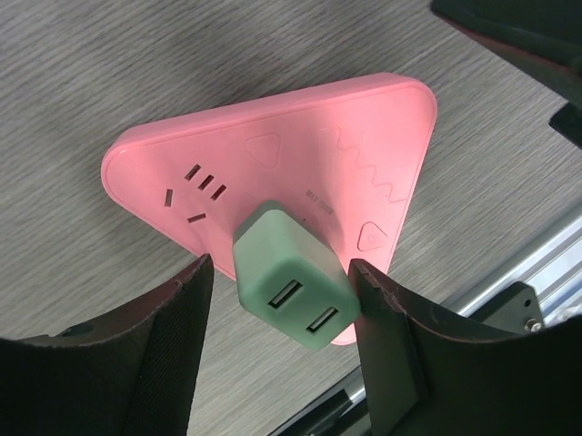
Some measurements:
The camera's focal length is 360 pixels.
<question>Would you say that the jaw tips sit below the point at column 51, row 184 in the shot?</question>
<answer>Yes.</answer>
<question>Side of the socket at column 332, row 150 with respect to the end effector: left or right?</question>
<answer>The socket at column 332, row 150 is positioned to the gripper's right.</answer>
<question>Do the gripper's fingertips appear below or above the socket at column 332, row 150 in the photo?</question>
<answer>The gripper's fingertips appear below the socket at column 332, row 150 in the photo.</answer>
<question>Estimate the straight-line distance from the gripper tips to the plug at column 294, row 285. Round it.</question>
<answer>The plug at column 294, row 285 is located 0.04 metres from the end effector's fingertips.</answer>
